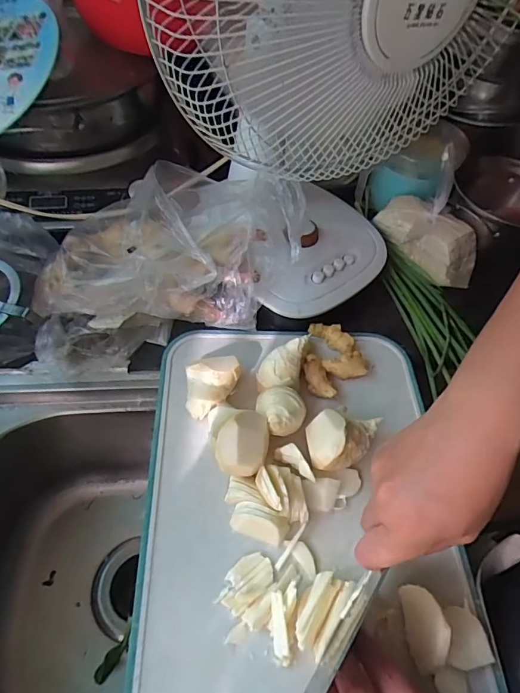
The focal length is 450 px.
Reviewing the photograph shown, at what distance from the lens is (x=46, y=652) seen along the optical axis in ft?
1.542

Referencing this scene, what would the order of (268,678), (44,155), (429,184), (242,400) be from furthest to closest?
1. (429,184)
2. (44,155)
3. (242,400)
4. (268,678)

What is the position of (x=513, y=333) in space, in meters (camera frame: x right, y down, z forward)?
(0.155, -0.008, 0.275)

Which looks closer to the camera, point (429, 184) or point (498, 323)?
point (498, 323)

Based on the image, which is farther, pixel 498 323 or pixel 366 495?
pixel 366 495

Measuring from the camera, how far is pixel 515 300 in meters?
0.289

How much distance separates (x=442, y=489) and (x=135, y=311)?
348 mm

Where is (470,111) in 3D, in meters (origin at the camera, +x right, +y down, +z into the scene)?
(0.303, -0.338, 0.645)

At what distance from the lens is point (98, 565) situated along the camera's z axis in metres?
0.538

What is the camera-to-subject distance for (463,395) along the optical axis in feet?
0.915

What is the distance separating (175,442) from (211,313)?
0.484 ft

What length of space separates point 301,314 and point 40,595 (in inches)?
16.90

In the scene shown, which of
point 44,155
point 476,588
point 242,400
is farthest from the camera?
point 44,155

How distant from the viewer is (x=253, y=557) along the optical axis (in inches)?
14.61

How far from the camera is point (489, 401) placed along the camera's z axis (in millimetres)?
274

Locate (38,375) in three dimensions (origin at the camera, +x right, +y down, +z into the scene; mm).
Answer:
(-232, 30, 470)

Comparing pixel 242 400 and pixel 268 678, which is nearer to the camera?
pixel 268 678

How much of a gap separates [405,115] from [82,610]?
60.2cm

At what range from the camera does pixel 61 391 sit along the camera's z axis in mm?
467

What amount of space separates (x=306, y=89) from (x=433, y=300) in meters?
0.312

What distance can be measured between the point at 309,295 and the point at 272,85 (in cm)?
21.5

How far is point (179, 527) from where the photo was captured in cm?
38.3

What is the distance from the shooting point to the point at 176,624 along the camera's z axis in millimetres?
340
